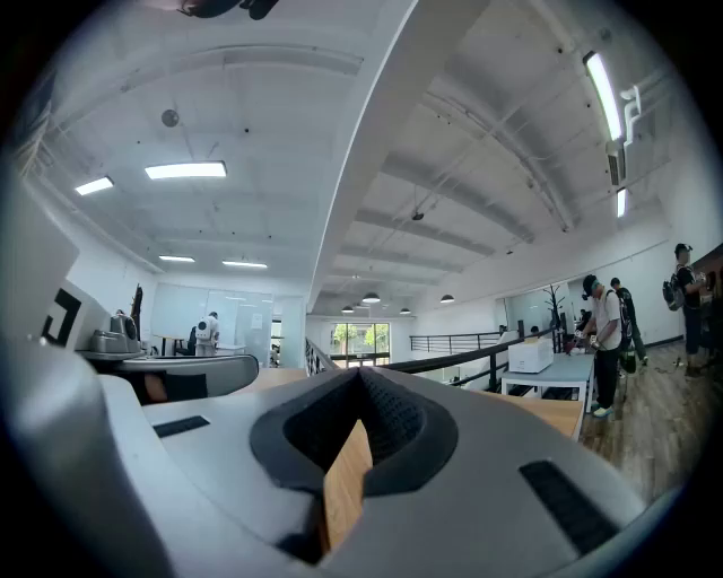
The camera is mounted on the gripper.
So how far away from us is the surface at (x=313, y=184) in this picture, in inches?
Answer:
103.0 in
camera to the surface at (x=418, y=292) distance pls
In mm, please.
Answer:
7582 mm
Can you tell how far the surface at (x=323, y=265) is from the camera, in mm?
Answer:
2284 mm
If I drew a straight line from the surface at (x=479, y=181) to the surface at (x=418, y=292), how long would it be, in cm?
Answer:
567.9 cm
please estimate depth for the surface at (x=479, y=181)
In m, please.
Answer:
2.357 m
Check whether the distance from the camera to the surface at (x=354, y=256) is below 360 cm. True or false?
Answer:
false
